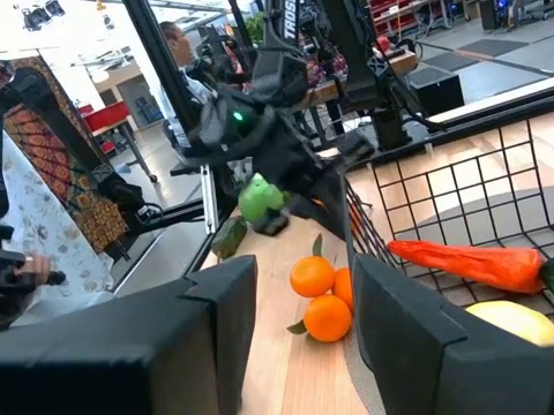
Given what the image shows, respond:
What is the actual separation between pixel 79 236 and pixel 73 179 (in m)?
0.435

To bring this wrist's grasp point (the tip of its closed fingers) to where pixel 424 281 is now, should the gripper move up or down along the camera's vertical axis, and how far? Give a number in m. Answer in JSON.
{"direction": "down", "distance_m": 0.056}

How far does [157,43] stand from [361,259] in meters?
0.709

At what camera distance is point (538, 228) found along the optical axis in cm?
38.1

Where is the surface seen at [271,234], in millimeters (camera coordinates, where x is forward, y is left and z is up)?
(607, 9, -44)

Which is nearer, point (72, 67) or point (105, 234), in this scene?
point (105, 234)

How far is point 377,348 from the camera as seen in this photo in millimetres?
88

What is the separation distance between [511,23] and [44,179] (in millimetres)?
5206

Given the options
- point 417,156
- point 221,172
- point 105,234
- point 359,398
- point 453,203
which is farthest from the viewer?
point 105,234

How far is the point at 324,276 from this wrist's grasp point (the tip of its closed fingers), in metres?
0.257

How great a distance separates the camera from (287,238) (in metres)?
0.574

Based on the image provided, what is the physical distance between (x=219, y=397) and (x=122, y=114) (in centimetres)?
442.2

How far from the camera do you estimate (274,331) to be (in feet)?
1.287

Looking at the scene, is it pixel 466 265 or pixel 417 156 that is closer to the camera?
pixel 466 265

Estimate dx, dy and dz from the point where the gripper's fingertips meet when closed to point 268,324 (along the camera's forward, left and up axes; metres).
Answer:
(0.295, 0.018, -0.108)

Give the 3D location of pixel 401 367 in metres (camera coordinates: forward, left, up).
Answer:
(0.076, -0.025, -0.033)

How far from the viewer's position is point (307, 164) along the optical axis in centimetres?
45.8

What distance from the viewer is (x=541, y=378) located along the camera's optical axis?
4.3cm

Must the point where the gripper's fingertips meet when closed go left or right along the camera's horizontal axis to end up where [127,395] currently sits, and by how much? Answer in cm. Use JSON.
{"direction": "left", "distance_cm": 2.3}

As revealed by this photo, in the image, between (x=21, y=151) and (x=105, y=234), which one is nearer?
(x=21, y=151)

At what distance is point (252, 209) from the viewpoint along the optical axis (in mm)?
633

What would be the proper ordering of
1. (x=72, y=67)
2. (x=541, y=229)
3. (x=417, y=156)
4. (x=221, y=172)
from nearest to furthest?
(x=541, y=229)
(x=417, y=156)
(x=221, y=172)
(x=72, y=67)

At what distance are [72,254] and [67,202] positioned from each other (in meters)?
0.393

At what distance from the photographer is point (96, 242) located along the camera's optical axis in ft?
9.250

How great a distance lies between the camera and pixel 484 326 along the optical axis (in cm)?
6.6

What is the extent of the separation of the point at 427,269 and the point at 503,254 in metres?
0.088

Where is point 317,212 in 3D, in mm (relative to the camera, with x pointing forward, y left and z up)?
(457, -49, -6)
